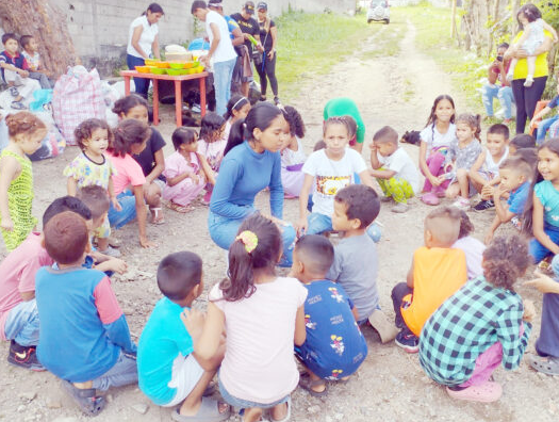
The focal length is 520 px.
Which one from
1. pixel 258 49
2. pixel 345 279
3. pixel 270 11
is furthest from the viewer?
pixel 270 11

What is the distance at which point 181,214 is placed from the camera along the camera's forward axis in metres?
4.95

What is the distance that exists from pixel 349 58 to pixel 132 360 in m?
13.7

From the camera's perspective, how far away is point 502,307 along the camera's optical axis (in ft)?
7.62

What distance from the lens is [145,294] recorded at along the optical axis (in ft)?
11.7

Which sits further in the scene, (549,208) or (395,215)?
(395,215)

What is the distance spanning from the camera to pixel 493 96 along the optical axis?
8159 millimetres

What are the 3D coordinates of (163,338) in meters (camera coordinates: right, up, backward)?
(-0.51, -0.56, -2.31)

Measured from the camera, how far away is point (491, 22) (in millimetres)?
10936

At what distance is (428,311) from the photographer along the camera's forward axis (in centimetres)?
277

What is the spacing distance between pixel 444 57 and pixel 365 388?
13825mm

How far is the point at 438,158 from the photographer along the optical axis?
5.25 metres

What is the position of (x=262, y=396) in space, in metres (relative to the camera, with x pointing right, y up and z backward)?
(-0.07, -0.81, -2.27)

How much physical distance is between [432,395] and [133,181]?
277 centimetres

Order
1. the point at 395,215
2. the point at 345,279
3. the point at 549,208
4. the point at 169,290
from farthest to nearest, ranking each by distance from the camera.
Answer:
the point at 395,215
the point at 549,208
the point at 345,279
the point at 169,290

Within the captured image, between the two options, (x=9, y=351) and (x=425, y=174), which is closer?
(x=9, y=351)

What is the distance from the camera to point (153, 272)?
12.7 ft

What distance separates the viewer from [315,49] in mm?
16389

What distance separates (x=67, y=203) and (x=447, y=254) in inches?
80.5

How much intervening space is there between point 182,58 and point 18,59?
211 cm

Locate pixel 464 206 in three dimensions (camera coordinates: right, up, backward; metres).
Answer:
(1.79, 0.05, -4.95)

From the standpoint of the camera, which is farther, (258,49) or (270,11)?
(270,11)

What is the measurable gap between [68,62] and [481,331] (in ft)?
22.7
